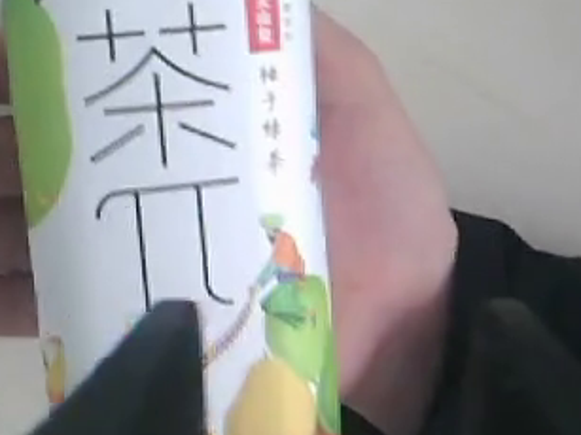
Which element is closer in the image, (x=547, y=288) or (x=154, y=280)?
(x=154, y=280)

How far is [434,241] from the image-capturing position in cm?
23.8

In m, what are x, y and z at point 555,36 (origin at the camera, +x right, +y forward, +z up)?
(0.097, 0.334, 0.066)

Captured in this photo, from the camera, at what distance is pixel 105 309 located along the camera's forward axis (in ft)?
0.57

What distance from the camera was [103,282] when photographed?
17.2cm

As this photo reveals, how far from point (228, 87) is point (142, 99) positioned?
0.01m

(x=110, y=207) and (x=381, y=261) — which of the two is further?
(x=381, y=261)

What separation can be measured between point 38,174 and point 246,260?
1.61 inches

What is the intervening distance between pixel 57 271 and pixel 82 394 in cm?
8.4

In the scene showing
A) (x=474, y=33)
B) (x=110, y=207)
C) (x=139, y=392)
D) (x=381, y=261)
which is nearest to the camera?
(x=139, y=392)

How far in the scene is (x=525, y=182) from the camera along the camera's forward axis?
33.4 centimetres

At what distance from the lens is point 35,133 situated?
6.74 inches

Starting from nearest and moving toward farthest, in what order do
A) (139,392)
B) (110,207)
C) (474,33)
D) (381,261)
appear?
(139,392), (110,207), (381,261), (474,33)

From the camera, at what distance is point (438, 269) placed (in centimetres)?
23.9

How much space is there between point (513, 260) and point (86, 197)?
135 millimetres

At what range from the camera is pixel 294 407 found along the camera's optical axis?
0.18 m

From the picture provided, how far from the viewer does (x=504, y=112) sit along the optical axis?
1.082ft

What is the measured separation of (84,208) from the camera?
17.0cm

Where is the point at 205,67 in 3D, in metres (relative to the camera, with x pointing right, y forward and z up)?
(-0.016, 0.168, 0.027)

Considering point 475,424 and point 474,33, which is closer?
point 475,424

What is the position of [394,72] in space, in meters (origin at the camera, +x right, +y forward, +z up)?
(0.036, 0.317, 0.050)
